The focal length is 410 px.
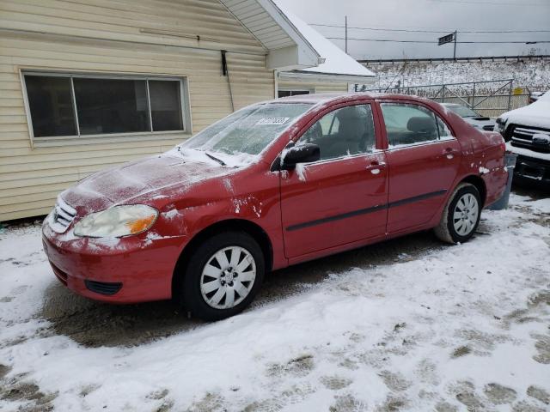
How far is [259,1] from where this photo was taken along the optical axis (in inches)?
287

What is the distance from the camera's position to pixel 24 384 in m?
2.48

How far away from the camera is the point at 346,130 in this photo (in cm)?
383

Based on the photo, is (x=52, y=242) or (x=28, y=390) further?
(x=52, y=242)

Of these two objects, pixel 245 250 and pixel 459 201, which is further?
pixel 459 201

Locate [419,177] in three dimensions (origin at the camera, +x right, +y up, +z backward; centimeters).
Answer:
(145, 29, -414)

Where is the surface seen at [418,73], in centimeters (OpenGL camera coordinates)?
(1666, 1546, -4819)

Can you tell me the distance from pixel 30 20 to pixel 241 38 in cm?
373

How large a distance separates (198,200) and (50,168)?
4632 mm

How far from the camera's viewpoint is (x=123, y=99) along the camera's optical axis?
7.22 metres

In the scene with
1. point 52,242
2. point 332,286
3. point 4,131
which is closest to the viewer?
point 52,242

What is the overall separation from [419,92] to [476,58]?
23418 millimetres

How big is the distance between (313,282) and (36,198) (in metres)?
4.87

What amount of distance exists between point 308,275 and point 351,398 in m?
1.81

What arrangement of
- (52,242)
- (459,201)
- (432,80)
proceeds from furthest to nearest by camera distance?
(432,80)
(459,201)
(52,242)

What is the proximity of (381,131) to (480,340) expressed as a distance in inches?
79.9

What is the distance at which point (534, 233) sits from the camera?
502 cm

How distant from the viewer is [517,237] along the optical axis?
4895 millimetres

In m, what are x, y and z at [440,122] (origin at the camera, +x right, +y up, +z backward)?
(1.78, 0.90, -4.44)

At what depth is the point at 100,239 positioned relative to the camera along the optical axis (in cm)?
279

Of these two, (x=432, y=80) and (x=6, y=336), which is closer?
(x=6, y=336)

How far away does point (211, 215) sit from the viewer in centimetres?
299

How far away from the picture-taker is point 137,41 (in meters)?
7.05
